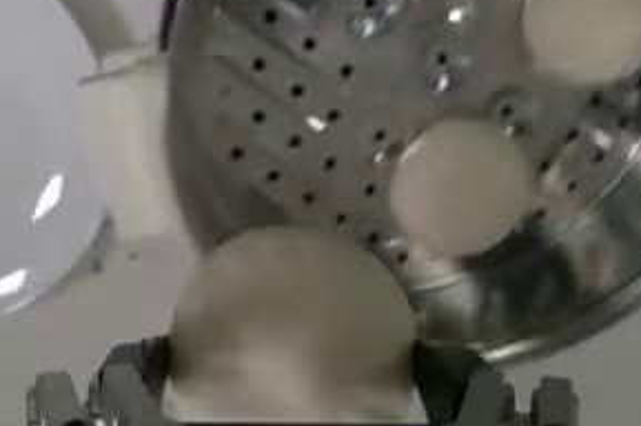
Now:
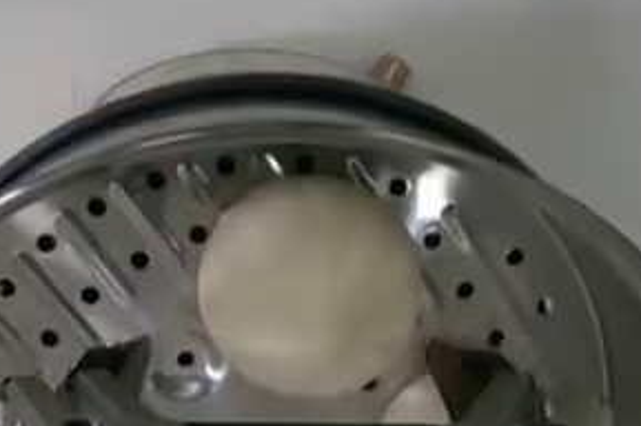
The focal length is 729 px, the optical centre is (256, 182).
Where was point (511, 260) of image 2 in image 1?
out of view
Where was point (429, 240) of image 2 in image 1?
out of view
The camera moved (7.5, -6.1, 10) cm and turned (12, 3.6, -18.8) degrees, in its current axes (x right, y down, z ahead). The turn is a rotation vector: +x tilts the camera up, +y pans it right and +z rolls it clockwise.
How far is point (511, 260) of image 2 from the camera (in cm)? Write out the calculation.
Match in image 1: out of view, so can't triangulate
Estimated depth ≈ 27.7 cm
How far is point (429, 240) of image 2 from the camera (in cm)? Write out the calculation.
Match in image 1: out of view, so can't triangulate
Estimated depth ≈ 27.5 cm
